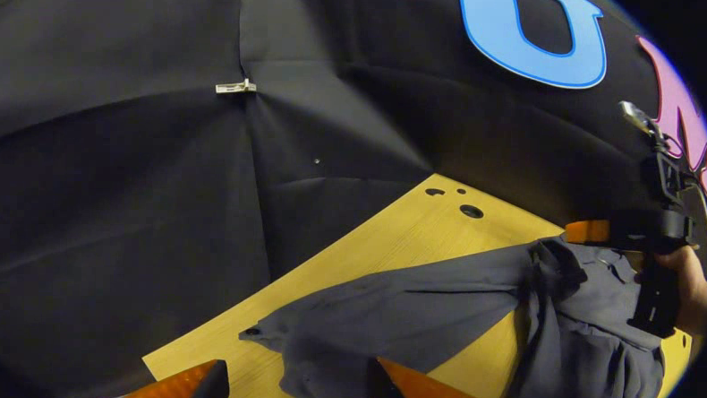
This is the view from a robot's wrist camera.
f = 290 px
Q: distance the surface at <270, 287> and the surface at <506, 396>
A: About 33.0 centimeters
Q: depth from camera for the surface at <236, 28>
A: About 50.7 centimeters
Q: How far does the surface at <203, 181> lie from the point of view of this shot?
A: About 57.4 centimeters
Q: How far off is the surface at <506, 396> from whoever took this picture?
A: About 20.7 centimeters
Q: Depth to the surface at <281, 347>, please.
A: About 23.7 centimeters
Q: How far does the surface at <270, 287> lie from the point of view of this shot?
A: About 33.4 centimeters
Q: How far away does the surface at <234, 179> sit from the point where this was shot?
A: About 62.6 centimeters
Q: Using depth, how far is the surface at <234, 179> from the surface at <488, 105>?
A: About 59.5 centimeters
